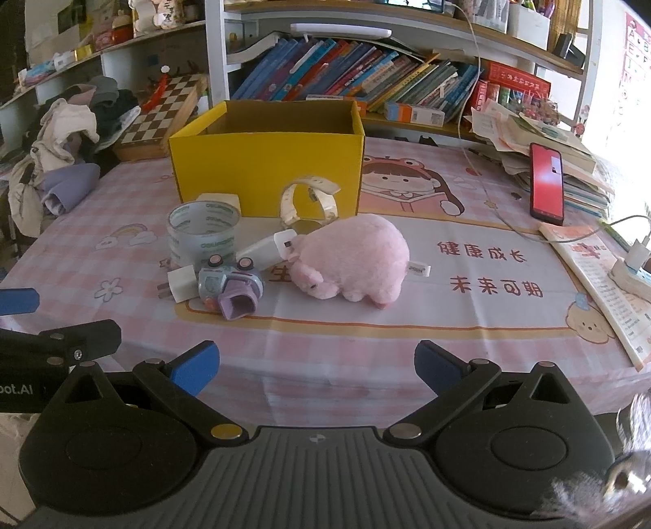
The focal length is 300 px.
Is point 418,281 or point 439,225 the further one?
point 439,225

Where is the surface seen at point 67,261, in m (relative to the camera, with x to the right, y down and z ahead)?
(-0.353, -0.013, 0.328)

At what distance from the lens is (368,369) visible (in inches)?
9.44

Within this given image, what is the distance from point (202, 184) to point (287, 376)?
26.8cm

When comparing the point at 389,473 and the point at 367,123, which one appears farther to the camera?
the point at 367,123

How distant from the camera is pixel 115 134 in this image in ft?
1.820

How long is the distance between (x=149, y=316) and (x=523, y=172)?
0.690 m

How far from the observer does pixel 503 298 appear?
29.7 centimetres

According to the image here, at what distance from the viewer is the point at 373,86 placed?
653mm

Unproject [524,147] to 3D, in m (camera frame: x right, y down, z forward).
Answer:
(0.413, -0.242, 0.458)

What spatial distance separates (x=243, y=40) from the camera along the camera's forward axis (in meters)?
0.721

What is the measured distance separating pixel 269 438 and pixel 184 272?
0.260 meters

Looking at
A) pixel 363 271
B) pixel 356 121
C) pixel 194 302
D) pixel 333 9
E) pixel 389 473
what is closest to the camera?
pixel 389 473

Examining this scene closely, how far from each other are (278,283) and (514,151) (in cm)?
53.7

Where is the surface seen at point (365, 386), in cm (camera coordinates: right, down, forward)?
(4.2, 9.5, 23.4)

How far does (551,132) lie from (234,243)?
0.662 meters

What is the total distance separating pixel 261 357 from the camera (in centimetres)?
24.6

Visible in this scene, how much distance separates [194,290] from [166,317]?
4.0 cm

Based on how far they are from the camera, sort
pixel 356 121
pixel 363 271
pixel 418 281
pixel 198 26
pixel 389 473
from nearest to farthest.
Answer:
1. pixel 389 473
2. pixel 363 271
3. pixel 418 281
4. pixel 356 121
5. pixel 198 26

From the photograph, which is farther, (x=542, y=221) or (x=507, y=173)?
(x=507, y=173)

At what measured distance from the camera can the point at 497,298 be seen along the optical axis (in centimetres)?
29.7

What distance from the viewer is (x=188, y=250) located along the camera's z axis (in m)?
0.287

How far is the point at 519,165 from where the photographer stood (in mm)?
486
